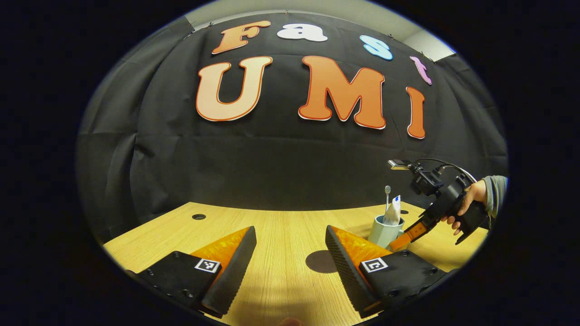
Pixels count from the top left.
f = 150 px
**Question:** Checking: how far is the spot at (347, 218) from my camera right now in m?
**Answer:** Approximately 0.502 meters.

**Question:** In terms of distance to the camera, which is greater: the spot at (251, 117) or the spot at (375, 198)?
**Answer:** The spot at (375, 198).

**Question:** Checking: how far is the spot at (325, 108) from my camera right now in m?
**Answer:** Approximately 0.474 meters.

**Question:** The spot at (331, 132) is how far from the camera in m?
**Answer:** Approximately 0.503 meters.

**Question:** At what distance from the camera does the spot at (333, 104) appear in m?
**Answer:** Approximately 0.472 meters.

